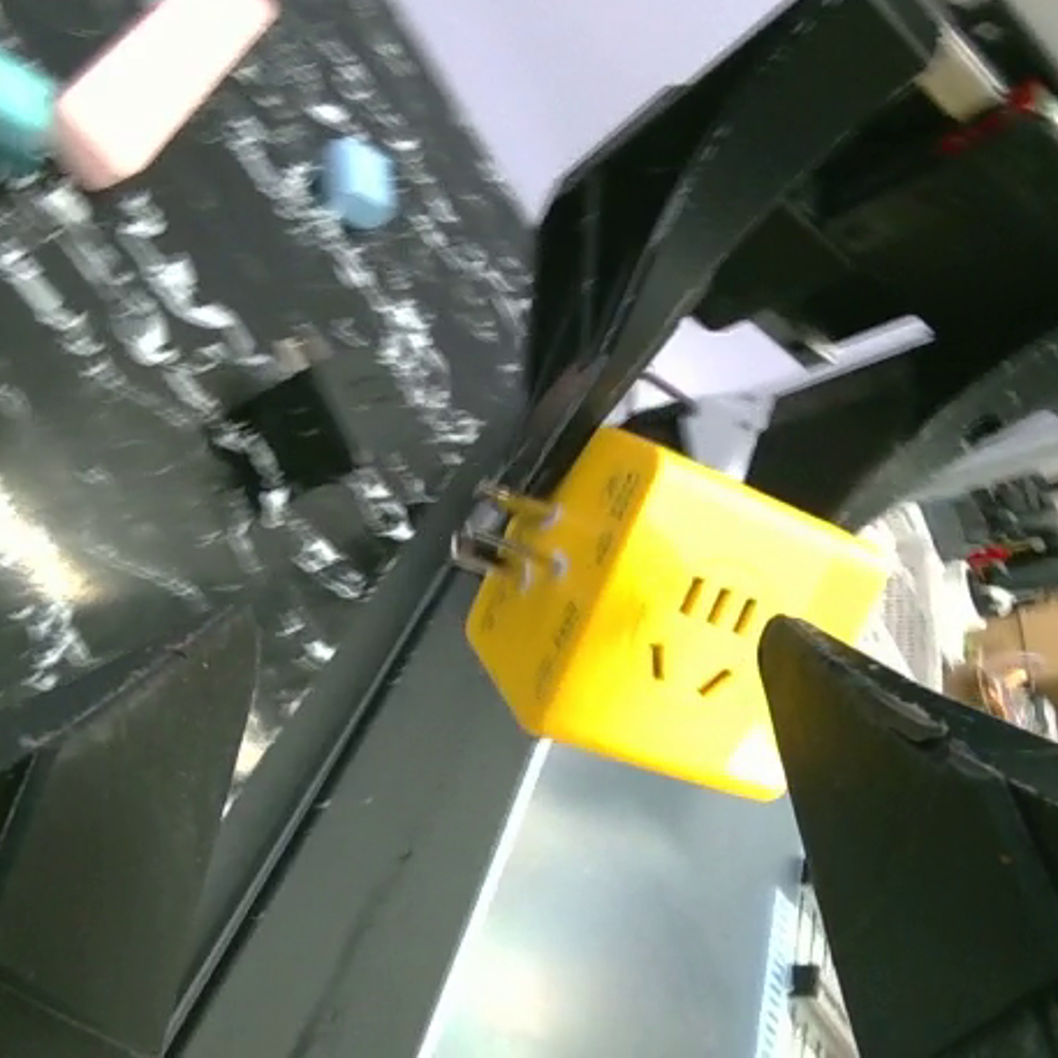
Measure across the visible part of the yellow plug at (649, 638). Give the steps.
Real size ≈ 5.8 cm
Edge pixels: (596, 752), (725, 477)
Apparent size = √((725 - 596)² + (752 - 477)²) = 304 px
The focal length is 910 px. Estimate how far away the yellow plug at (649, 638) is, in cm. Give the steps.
Depth = focal length × real size / apparent size = 910 × 5.8 / 304 = 17.4 cm
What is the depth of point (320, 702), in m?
0.477
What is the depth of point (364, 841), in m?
0.466
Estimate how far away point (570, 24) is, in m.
0.753
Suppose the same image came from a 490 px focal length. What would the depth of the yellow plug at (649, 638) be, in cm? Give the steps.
Depth = focal length × real size / apparent size = 490 × 5.8 / 304 = 9.3 cm
